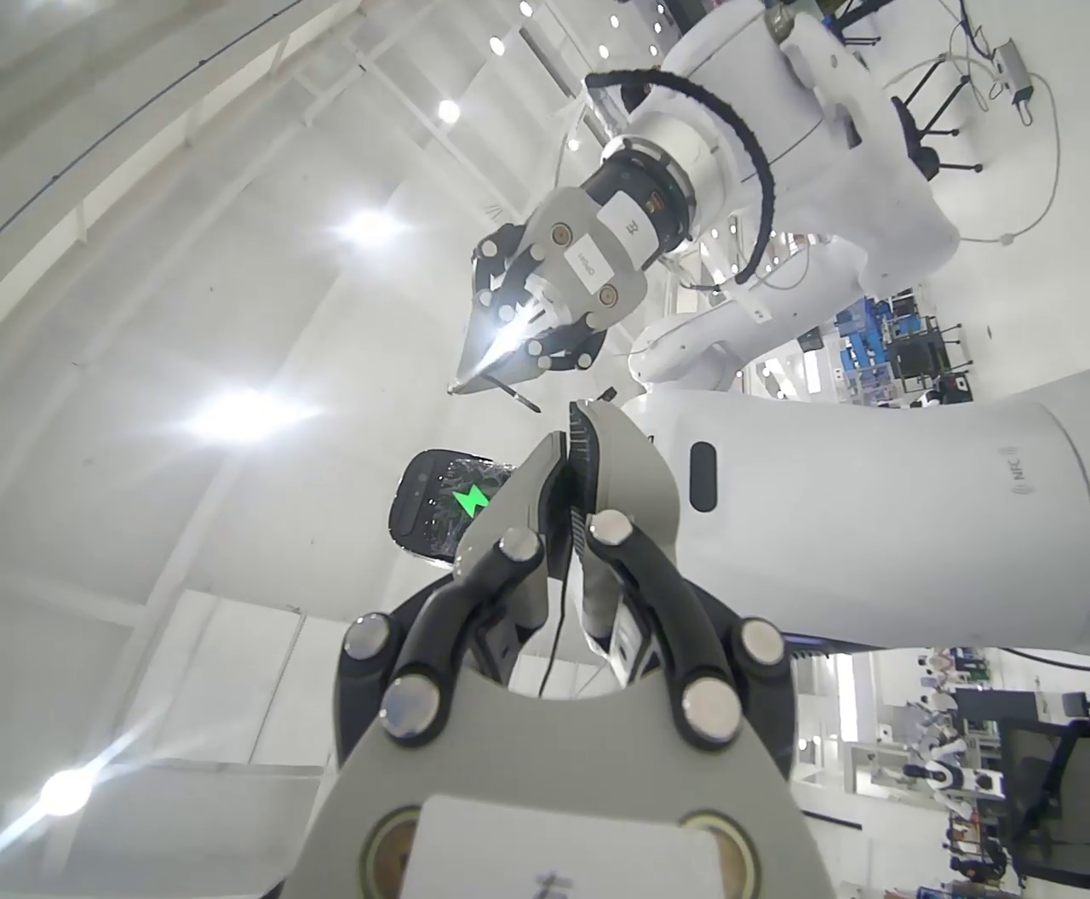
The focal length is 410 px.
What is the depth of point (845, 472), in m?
0.348
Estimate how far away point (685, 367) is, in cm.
56.0
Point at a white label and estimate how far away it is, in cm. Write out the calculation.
Position in the image: (584, 257)
Edge pixels: (574, 243), (604, 284)
Size in the image = √((604 - 574)² + (284 - 243)²) = 51 px
Real size ≈ 2.7 cm
Depth = focal length · real size / size in the image = 410 · 2.7 / 51 = 21.7 cm
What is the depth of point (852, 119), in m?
0.224
